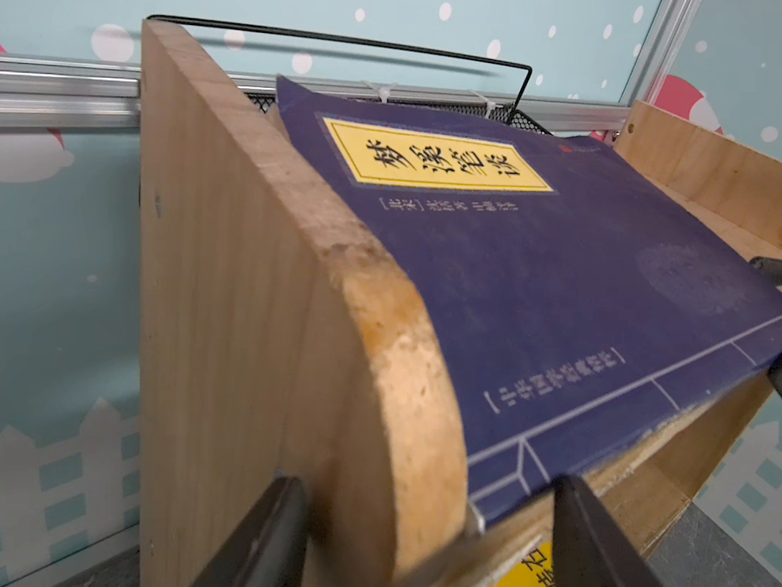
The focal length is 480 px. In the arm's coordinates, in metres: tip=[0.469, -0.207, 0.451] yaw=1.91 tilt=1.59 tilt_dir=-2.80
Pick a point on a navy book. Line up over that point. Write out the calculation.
Navy book: at (601, 316)
Going straight down, the gripper lands at: (422, 509)
Offset right in the picture ≈ 0.050 m
Offset up in the picture ≈ 0.054 m
Picture right, in the arm's axes = (cos(yaw), sin(yaw)) = (cos(1.91), sin(1.91)) = (-0.333, 0.943)
Picture up, in the arm's axes = (-sin(yaw), cos(yaw)) = (-0.943, -0.333)
Move = offset right · picture right + offset up · picture up = 0.050 · (-0.333, 0.943) + 0.054 · (-0.943, -0.333) = (-0.068, 0.029) m
Goal = tip + move = (0.469, -0.207) + (-0.068, 0.029) = (0.401, -0.178) m
Length of the move = √((-0.068)² + 0.029²) = 0.074 m
Lined up already (within 0.02 m)? 0.074 ≥ 0.02, so no
